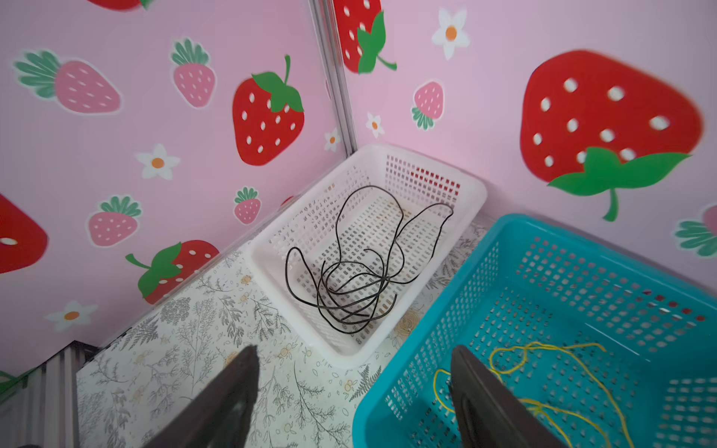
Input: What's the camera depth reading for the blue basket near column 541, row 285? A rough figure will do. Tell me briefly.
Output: It's roughly 38 centimeters from the lens.
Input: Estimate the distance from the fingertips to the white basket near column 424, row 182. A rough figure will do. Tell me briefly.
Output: approx 43 centimeters
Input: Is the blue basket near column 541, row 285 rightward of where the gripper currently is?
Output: Yes.
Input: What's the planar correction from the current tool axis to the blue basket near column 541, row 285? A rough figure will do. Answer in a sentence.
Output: Move the gripper 29 centimeters to the right and 17 centimeters down.
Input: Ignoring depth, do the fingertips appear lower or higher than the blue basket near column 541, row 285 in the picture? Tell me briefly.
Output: In the picture, the fingertips appear lower than the blue basket near column 541, row 285.
